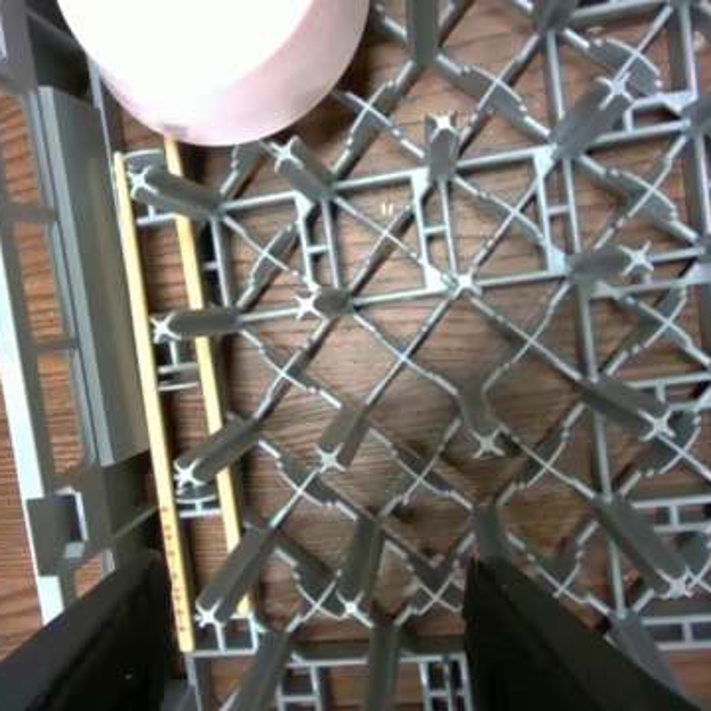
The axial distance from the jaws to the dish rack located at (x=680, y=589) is 0.095 meters.
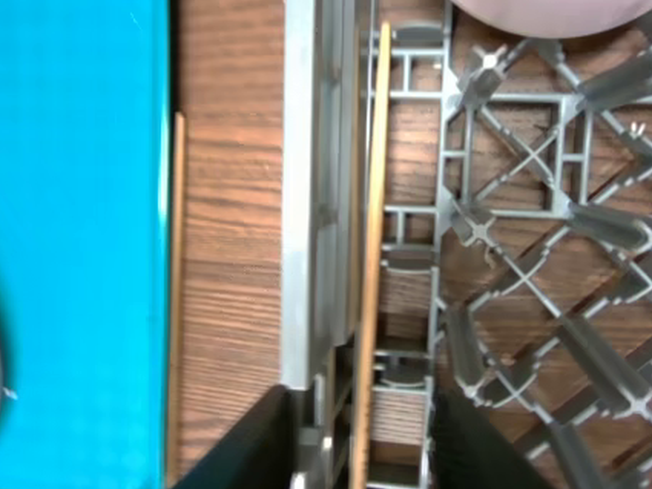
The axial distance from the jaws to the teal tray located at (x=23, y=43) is 0.211 meters.
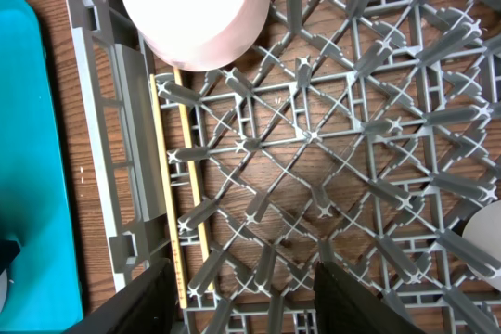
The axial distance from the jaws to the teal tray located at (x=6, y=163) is 0.254 meters.
